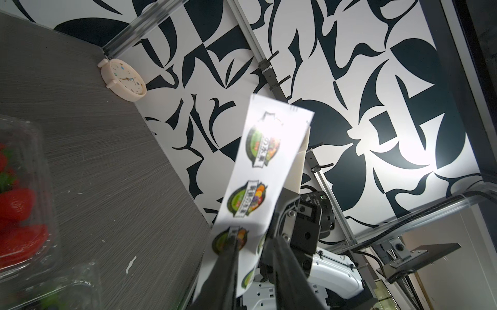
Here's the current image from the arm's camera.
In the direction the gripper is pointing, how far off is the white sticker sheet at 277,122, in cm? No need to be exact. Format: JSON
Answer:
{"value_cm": 1}
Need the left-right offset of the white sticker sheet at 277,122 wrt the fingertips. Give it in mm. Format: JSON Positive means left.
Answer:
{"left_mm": -10}
